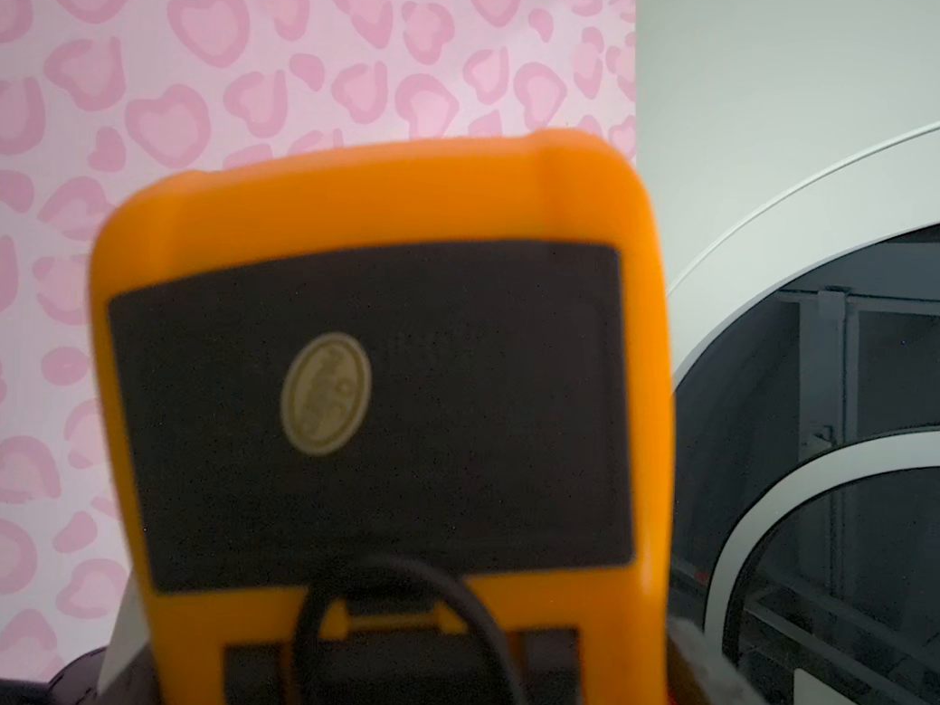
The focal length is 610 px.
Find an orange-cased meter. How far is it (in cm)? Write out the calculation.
Position in the image: (378, 325)
Edges: (128, 527), (671, 480)
Apparent size = √((671 − 128)² + (527 − 480)²) = 545 px
True size ≈ 5.8 cm
Depth = focal length × true size ÷ apparent size = 610 × 5.8 ÷ 545 = 6.5 cm
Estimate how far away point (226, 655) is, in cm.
6.5
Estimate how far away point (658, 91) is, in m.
0.793
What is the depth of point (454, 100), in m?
0.689
